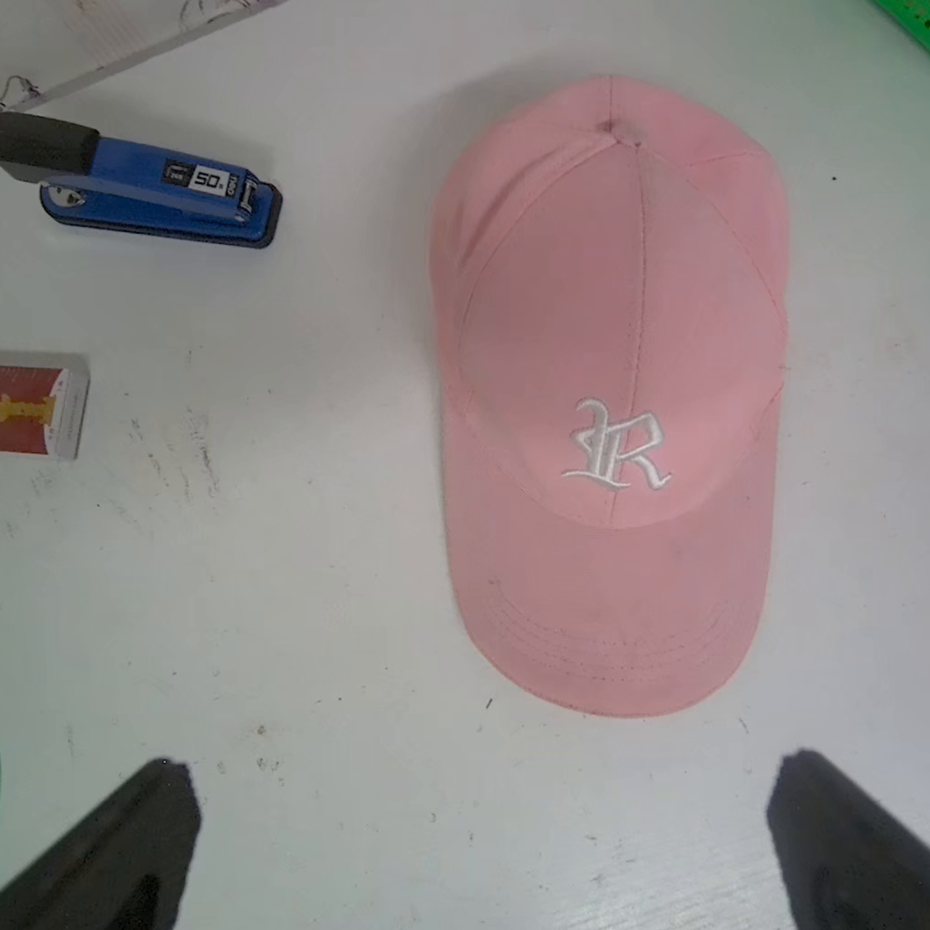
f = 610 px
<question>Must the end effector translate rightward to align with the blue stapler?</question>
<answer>no</answer>
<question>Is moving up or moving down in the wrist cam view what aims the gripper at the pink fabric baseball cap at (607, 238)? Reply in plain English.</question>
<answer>Up, in its own frame.</answer>
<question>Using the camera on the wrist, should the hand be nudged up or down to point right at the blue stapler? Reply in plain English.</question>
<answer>In the picture, up.</answer>
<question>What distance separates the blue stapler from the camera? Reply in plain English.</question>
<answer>Looks like 33.2 cm.</answer>
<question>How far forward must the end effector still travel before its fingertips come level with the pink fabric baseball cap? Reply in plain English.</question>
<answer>About 16.5 cm.</answer>
